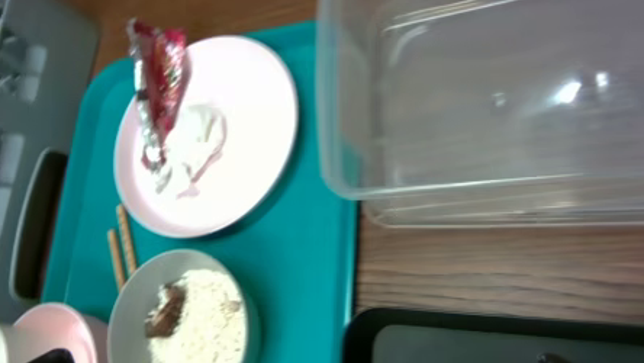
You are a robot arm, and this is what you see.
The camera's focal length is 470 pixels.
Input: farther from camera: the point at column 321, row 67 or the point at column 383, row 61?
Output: point at column 383, row 61
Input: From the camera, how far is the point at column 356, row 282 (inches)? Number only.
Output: 13.4
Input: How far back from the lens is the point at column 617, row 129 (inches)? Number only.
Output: 12.1
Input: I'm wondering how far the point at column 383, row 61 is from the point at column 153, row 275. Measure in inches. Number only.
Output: 9.8
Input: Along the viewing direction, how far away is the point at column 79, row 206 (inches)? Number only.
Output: 18.0
